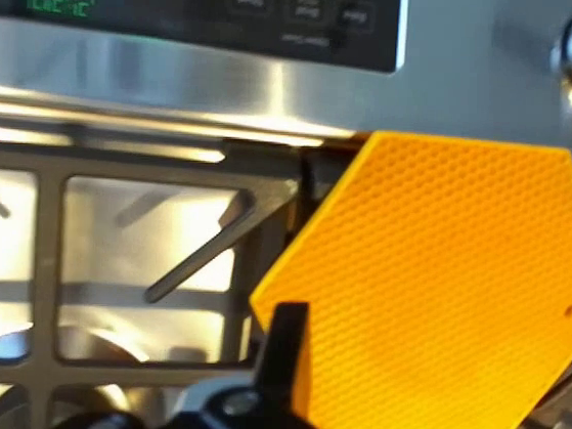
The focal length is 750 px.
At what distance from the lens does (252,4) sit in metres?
0.34

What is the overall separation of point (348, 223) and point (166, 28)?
11.7 centimetres

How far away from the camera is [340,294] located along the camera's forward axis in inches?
13.78

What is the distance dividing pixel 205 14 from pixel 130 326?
0.18m

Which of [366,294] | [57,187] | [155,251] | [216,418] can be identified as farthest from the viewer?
[155,251]

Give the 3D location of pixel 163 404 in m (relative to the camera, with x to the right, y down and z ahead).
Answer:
(-0.069, 0.108, 0.430)

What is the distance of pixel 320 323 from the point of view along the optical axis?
1.160 feet

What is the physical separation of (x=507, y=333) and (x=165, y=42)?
215mm

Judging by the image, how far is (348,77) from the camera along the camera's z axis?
1.157 ft

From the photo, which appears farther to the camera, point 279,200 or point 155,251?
point 155,251

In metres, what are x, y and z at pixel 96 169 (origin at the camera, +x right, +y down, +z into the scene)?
(-0.078, -0.018, 0.325)

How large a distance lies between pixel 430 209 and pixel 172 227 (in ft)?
0.46

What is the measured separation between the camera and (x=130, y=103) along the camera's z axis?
33.3 cm

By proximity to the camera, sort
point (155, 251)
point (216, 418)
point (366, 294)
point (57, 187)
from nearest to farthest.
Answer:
point (216, 418)
point (57, 187)
point (366, 294)
point (155, 251)

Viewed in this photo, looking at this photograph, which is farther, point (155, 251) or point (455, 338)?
point (155, 251)

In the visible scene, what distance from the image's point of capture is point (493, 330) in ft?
1.21

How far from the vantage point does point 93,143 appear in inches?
13.34

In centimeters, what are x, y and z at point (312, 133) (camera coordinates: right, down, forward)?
(1.3, -3.7, 34.8)

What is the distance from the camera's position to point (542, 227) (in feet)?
1.17

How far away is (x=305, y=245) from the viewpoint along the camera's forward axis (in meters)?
0.34

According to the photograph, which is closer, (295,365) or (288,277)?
(295,365)

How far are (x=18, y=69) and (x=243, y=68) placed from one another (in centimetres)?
9.2
